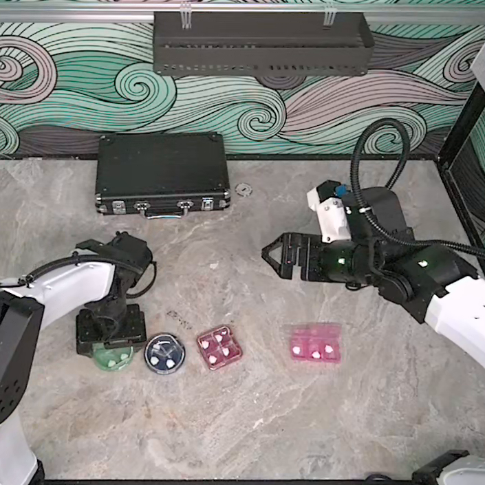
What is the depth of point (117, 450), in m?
0.81
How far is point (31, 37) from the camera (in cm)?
103.7
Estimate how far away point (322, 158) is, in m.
1.26
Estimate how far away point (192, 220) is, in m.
1.11
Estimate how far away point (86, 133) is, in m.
1.23
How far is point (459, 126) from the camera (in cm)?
119.4
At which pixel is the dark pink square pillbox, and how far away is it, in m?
(219, 347), 0.910 m
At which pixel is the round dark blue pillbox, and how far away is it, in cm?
(164, 353), 90.1 cm
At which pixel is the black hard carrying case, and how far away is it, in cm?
(171, 177), 113.1 cm
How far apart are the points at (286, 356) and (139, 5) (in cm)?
72.0
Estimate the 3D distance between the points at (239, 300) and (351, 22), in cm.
58.3
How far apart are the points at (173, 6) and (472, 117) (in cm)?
73.8
